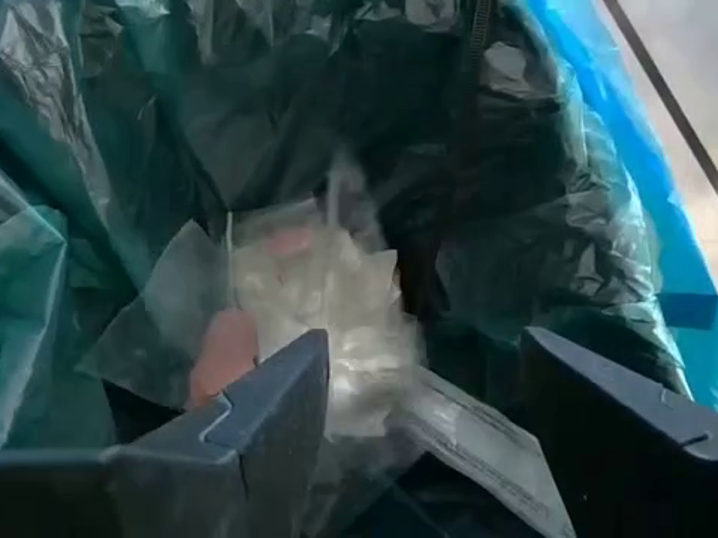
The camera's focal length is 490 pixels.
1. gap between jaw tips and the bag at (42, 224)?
The bag at (42, 224) sits 86 millimetres from the gripper's fingertips.
